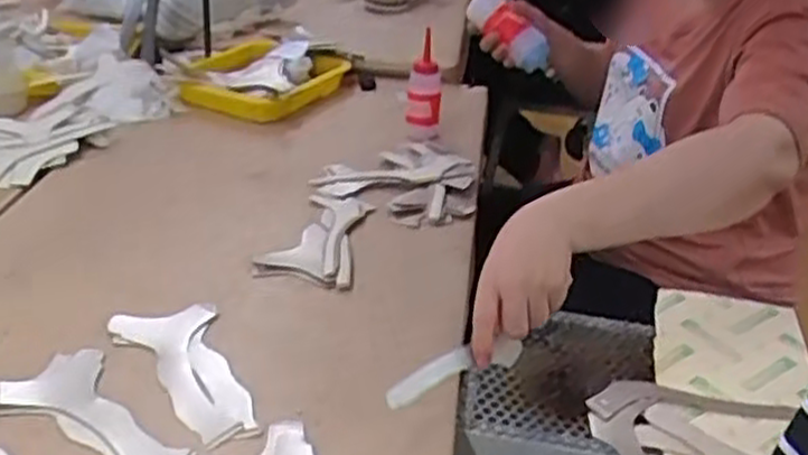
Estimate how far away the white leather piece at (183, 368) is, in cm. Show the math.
Endpoints: (161, 316), (214, 447)
Actual size ≈ 12.3 cm
Size in the image = √((214 − 161)² + (447 − 316)²) = 141 px
Focal length ≈ 860 px
Distance = focal length × actual size / size in the image = 860 × 12.3 / 141 = 75.0 cm
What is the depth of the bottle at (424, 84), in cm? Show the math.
Endpoints: (428, 26), (421, 141)
Actual size ≈ 16.0 cm
Size in the image = √((428 − 421)² + (141 − 26)²) = 115 px
Distance = focal length × actual size / size in the image = 860 × 16.0 / 115 = 119.7 cm
